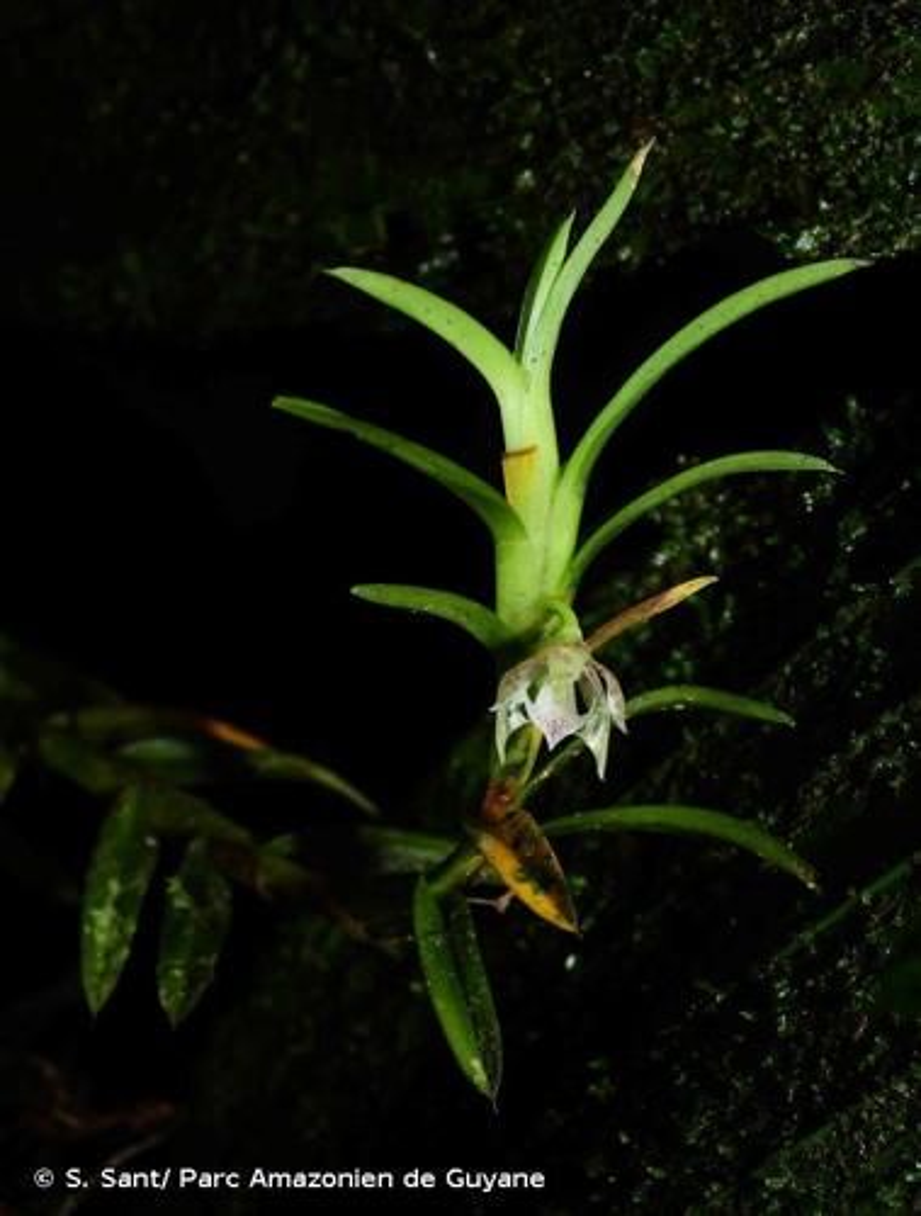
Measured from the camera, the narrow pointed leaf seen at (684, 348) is 26.4 centimetres away.
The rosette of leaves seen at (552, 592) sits 27.1 centimetres from the camera.
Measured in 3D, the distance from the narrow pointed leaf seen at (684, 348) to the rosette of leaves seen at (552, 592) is 3.1 centimetres.
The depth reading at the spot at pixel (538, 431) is 26.6 centimetres.
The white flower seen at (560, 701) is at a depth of 26.1 centimetres.
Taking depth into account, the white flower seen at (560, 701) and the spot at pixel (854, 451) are 5.8 centimetres apart.
